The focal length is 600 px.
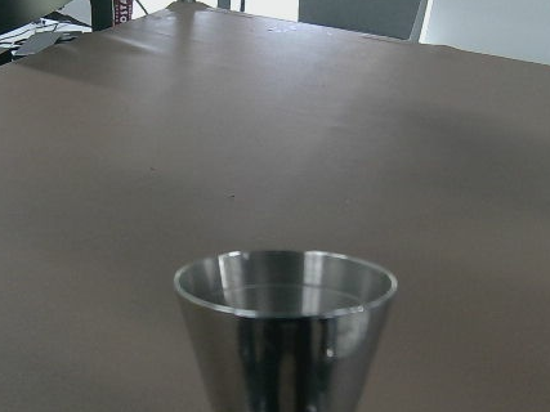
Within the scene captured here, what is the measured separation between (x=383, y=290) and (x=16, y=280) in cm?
36.9

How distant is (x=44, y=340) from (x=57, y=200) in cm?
18.7

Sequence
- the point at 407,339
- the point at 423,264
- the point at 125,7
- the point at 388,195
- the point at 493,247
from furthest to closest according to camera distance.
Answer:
the point at 125,7 > the point at 388,195 > the point at 493,247 > the point at 423,264 > the point at 407,339

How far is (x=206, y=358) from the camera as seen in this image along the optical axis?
11.9cm

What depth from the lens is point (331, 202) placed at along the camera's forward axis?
596mm

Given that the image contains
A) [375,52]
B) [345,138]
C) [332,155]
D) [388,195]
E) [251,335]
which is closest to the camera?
[251,335]

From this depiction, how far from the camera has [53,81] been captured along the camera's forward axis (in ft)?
2.658

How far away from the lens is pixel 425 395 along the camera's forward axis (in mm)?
388

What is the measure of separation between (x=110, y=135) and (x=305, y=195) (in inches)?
9.48

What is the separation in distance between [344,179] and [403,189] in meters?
0.062

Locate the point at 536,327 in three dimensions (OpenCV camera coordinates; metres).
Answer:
(0.193, 0.090, 0.462)

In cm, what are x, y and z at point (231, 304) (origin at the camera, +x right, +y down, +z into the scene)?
(-1.1, 2.5, 15.1)

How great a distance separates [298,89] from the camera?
0.894 metres

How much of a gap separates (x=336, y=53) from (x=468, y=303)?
713 mm

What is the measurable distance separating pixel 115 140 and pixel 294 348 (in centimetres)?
59.2

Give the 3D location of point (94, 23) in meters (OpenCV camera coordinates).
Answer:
(-0.339, -0.343, 1.096)

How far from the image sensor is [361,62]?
1.060 meters

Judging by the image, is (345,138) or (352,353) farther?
(345,138)

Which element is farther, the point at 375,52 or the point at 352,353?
the point at 375,52

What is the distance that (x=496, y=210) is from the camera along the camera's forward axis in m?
0.622

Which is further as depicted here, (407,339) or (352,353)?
(407,339)

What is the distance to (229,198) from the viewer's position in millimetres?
577

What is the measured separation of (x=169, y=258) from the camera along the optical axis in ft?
1.580
